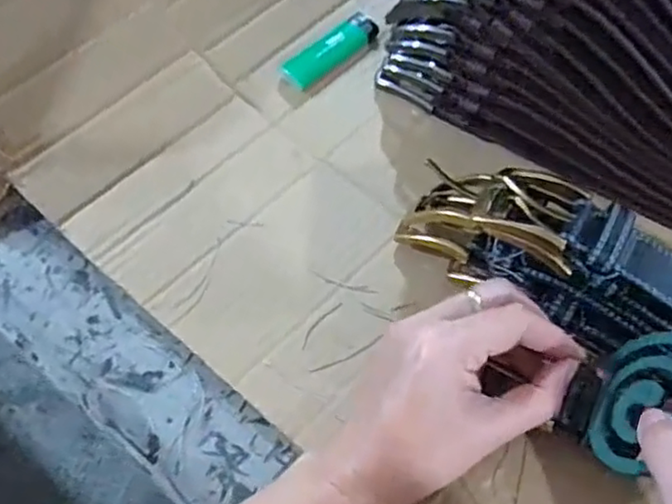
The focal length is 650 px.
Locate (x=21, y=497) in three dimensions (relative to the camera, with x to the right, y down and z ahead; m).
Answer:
(-0.547, 0.433, 1.186)

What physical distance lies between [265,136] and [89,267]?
0.464 ft

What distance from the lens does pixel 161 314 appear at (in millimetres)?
392

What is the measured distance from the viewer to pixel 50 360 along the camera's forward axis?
0.393 meters

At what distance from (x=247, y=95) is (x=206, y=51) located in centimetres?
4.2

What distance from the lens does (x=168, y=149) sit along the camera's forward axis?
1.498 ft

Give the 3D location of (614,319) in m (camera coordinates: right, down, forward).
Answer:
(0.150, 0.036, 0.337)

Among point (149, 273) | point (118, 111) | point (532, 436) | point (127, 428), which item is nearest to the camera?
point (532, 436)

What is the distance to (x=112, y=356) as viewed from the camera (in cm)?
38.2

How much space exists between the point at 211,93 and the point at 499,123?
19.9 cm

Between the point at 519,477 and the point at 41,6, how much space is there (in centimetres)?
39.6

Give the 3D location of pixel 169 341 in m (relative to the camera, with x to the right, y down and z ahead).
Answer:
(-0.094, 0.052, 0.384)

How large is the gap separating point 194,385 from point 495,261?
0.181m

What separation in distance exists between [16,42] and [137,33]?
72 mm

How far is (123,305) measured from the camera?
1.315 feet

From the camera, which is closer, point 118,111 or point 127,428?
point 127,428

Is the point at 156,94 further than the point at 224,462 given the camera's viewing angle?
Yes

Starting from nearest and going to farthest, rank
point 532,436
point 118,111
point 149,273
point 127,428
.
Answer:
point 532,436, point 127,428, point 149,273, point 118,111

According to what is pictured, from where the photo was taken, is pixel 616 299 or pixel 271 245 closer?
pixel 616 299

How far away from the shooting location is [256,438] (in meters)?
0.349

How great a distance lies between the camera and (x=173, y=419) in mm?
357

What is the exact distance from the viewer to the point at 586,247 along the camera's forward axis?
32.4 cm

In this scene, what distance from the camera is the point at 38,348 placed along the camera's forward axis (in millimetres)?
400
